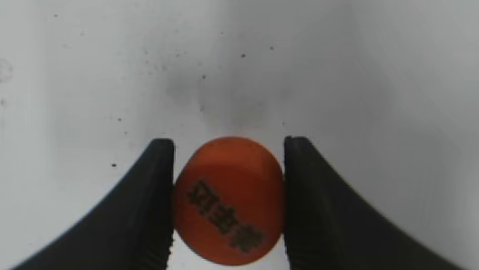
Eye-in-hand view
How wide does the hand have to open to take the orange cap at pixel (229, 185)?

0.025 m

